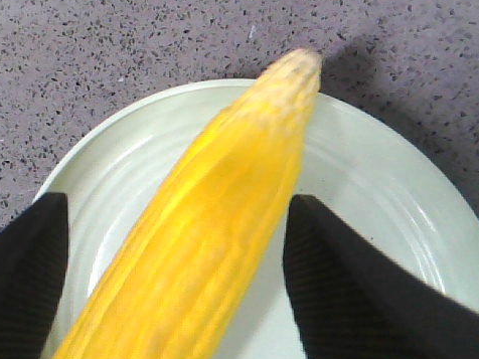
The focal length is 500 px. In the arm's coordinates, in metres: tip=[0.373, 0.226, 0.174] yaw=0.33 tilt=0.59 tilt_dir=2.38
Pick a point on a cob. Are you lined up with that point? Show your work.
Cob: at (163, 303)
Spot straight below the gripper: (217, 218)
Offset right in the image ≈ -0.016 m
Offset up in the image ≈ -0.025 m
Image right, in the arm's axes = (cos(yaw), sin(yaw)) = (cos(0.33), sin(0.33)) = (0.946, 0.324)
Image up, in the arm's axes = (-sin(yaw), cos(yaw)) = (-0.324, 0.946)
Move = offset right × image right + offset up × image up = -0.016 × (0.946, 0.324) + (-0.025) × (-0.324, 0.946) = (-0.007, -0.029) m
Goal = tip + move = (0.373, 0.226) + (-0.007, -0.029) = (0.366, 0.197) m
Distance to move = √((-0.007)² + (-0.029)²) = 0.030 m
Lined up (within 0.02 m)? 0.030 ≥ 0.02, so no
